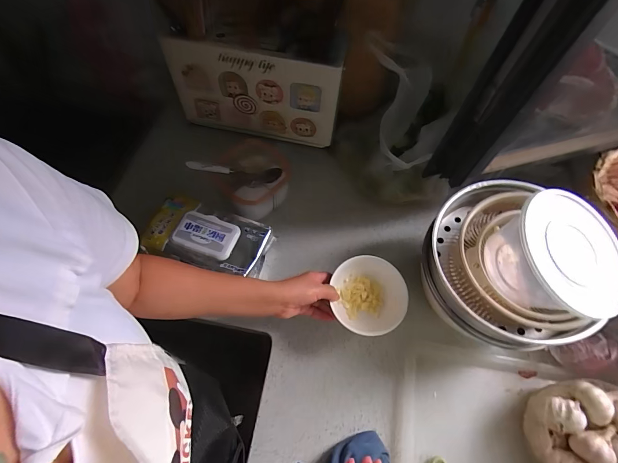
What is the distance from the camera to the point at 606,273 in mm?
422

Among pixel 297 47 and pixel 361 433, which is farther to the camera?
pixel 297 47

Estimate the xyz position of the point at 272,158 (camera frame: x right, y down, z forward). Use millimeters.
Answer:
(-80, -159, 705)

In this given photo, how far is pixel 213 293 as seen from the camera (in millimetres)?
429

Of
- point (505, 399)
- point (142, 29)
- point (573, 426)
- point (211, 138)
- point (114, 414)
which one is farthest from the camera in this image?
point (211, 138)

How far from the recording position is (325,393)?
0.55 metres

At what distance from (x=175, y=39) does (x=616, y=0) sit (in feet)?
2.01

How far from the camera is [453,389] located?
1.823 ft

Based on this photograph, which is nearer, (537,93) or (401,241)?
(537,93)

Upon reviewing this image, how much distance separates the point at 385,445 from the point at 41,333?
50.7 centimetres

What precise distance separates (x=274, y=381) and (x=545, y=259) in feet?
1.46

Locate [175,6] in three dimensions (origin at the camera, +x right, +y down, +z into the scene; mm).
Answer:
(-232, -389, 560)

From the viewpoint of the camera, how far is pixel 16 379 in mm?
183

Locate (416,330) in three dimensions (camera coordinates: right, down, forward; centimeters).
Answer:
(19.8, 18.2, 59.3)

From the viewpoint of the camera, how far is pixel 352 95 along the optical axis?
705 millimetres

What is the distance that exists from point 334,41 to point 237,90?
21.8cm

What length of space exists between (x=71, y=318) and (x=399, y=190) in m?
0.60

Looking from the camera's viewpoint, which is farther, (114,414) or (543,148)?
(543,148)

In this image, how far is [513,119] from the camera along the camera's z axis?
0.44 meters

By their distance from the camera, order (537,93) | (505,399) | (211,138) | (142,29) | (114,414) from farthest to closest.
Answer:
(211,138)
(142,29)
(505,399)
(537,93)
(114,414)

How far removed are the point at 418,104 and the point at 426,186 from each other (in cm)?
16.7

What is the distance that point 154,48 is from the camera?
0.72m

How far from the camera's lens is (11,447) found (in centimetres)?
17.7
